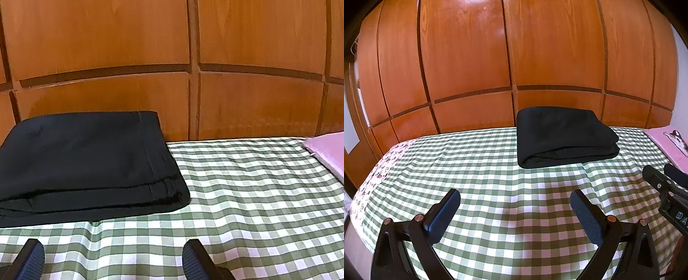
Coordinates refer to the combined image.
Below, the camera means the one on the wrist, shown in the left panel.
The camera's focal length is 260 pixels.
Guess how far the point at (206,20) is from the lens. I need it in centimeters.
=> 48 cm.
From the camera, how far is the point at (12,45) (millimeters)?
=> 412 mm.
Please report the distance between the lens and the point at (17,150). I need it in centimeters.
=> 34 cm.
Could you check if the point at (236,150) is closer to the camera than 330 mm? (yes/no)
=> No.
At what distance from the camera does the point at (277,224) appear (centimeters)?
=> 31 cm.
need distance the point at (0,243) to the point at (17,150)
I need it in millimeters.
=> 152 mm.
